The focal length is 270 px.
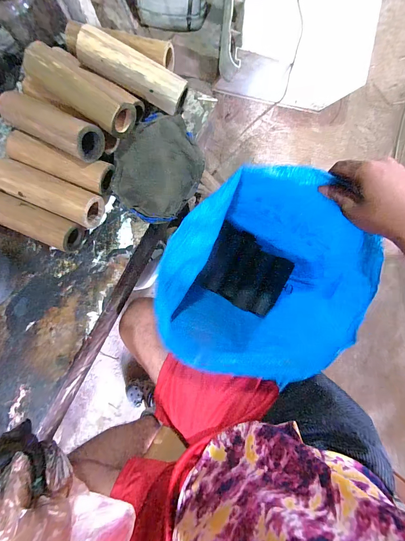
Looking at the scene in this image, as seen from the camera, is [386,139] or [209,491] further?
[386,139]

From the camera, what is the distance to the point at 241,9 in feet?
1.909

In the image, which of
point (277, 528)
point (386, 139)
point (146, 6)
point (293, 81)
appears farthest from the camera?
point (386, 139)

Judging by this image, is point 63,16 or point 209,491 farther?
point 63,16

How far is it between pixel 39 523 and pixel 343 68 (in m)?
1.044

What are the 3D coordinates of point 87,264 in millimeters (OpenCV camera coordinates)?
(-195, -10, 452)

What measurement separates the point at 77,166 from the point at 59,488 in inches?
16.62

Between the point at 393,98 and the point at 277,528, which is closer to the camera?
the point at 277,528

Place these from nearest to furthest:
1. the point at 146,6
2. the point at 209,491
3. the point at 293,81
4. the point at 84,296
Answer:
the point at 209,491
the point at 84,296
the point at 146,6
the point at 293,81

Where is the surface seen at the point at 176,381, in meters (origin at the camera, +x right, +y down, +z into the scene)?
(-0.044, 0.187, 0.451)

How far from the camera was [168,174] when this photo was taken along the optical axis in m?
0.444

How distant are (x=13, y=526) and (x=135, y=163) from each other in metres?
0.466

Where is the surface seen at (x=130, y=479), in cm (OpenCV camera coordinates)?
(-13.0, 37.8, 48.2)

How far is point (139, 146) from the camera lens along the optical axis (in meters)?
0.449

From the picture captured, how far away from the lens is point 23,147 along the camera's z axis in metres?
0.430

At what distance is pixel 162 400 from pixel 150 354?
9.1 cm

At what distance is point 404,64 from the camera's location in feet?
2.598

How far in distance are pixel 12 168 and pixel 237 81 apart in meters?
0.591

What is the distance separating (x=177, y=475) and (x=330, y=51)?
1.003 metres

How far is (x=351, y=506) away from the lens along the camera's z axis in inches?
8.41

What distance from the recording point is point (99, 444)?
1.929ft

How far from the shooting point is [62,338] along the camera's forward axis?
17.04 inches

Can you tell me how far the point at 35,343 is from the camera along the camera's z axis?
0.437 metres
